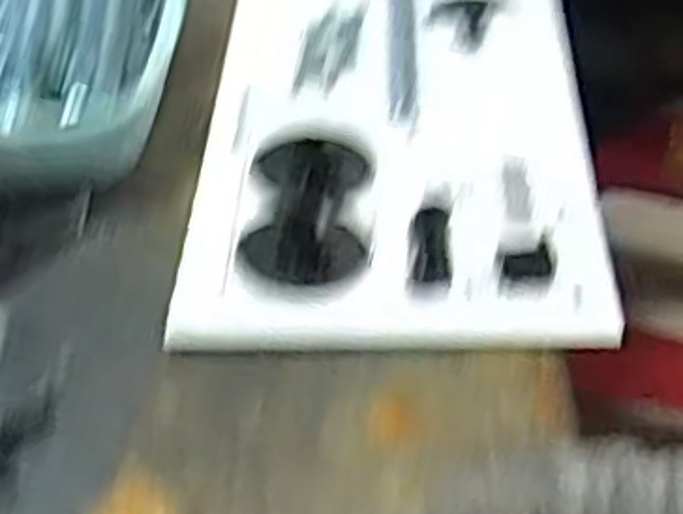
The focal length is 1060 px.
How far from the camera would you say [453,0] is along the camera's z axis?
73.5 centimetres

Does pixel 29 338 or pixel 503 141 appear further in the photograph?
pixel 503 141

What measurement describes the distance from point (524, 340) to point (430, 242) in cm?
7.9

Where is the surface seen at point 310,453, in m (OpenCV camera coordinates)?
(-0.014, 0.091, 0.493)

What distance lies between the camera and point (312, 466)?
0.485 meters

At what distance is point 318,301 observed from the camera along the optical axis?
1.778 ft

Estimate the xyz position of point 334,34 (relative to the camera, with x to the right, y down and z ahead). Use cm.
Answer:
(-0.4, -15.1, 72.0)

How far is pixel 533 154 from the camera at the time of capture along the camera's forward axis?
24.50 inches

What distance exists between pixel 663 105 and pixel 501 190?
39.9cm

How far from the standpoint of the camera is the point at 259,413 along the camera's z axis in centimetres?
51.4

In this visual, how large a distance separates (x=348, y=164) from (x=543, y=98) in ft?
0.446

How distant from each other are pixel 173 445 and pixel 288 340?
80 millimetres

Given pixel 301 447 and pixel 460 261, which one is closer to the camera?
pixel 301 447

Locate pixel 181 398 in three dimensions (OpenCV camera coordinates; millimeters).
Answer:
(-78, 69, 519)

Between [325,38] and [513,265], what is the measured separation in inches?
9.51

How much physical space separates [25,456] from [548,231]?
0.956 feet

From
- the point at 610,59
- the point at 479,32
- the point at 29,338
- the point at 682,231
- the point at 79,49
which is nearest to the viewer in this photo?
the point at 29,338

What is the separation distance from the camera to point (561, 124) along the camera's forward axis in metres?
0.638

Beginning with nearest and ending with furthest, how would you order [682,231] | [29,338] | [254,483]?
[254,483] < [29,338] < [682,231]

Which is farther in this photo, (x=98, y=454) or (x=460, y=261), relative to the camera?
(x=460, y=261)

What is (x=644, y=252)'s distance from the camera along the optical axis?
1.492m

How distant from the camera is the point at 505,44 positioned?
713 millimetres

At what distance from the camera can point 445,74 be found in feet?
2.282
